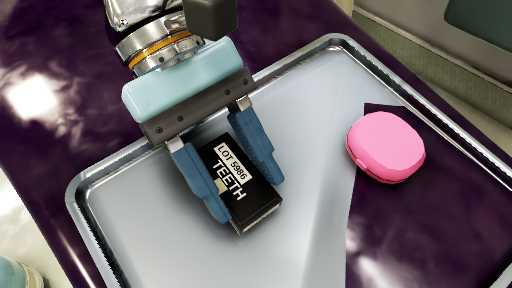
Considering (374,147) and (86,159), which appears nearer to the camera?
(374,147)

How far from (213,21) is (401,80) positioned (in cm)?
28.3

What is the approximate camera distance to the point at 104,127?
36.5 centimetres

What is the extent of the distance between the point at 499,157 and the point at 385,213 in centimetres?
15.5

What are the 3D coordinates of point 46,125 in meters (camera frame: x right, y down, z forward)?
(-0.231, -0.020, 0.363)

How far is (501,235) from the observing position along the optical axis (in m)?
0.313

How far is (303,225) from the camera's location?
0.315 meters

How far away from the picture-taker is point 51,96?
37.8cm

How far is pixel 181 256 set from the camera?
0.297 meters

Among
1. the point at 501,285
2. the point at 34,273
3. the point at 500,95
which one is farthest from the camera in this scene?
the point at 500,95

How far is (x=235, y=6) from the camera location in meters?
0.193

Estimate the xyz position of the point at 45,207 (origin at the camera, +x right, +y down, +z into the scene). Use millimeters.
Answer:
(-210, 63, 329)

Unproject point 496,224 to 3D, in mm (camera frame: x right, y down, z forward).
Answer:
(232, 78, 318)

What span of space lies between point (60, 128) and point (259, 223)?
24.2 cm

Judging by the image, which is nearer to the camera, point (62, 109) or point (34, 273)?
point (62, 109)

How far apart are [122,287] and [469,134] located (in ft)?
1.223

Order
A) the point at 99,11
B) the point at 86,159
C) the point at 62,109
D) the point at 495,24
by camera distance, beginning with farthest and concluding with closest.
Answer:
the point at 495,24
the point at 99,11
the point at 62,109
the point at 86,159

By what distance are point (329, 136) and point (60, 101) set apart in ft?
1.009

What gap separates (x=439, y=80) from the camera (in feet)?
3.270

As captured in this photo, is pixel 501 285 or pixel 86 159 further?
pixel 86 159

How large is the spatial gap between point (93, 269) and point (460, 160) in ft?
1.259

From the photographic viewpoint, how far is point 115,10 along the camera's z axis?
8.82 inches

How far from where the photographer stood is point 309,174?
1.119 feet
